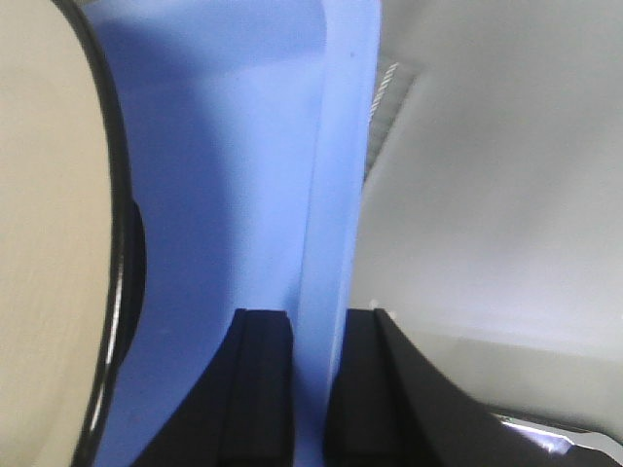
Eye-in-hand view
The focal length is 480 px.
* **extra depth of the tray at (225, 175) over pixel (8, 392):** 35 millimeters
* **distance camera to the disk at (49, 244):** 155 millimeters
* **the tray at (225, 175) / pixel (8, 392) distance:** 101 millimeters
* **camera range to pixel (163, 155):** 199 millimeters
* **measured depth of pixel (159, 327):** 182 millimeters
